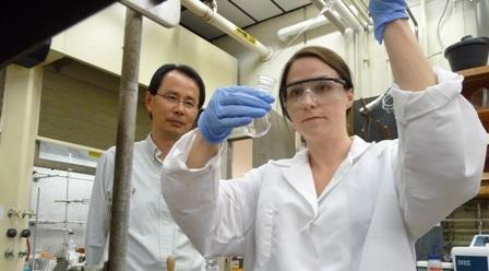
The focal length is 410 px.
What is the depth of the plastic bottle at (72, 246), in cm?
272.9
